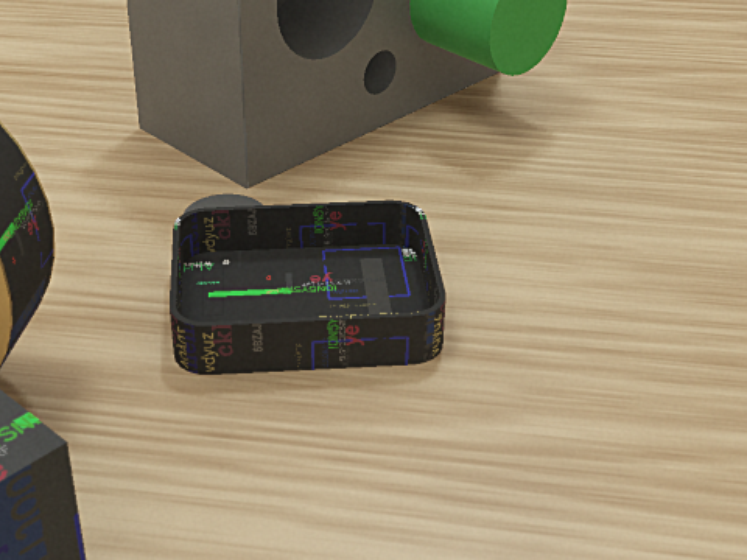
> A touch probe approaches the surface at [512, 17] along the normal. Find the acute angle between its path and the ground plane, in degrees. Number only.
0
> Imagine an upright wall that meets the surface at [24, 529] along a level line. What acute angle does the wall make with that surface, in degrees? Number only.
0
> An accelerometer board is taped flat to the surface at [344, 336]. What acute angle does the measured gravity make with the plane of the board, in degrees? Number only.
0
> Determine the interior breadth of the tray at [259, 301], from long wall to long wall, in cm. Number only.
5.1
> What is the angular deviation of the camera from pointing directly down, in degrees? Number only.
55
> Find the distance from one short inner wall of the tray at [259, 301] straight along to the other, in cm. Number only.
6.4
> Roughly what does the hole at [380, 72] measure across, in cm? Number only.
1.5
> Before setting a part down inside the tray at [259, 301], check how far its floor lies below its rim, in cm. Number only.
1.3
